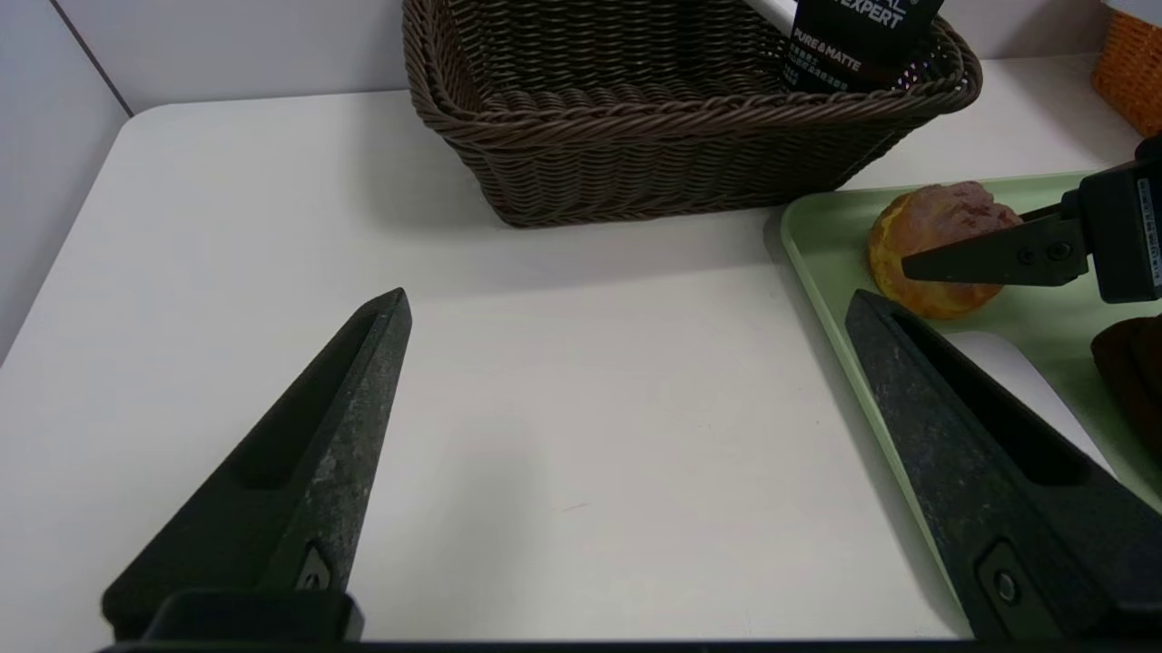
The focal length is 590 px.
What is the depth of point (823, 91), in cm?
32.7
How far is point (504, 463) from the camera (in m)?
0.271
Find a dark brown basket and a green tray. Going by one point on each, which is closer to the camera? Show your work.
Dark brown basket: pixel (599, 89), depth ≈ 43.3 cm
Green tray: pixel (1047, 318), depth ≈ 32.6 cm
Comparison: 32.6 < 43.3
Answer: green tray
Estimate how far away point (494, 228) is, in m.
0.359
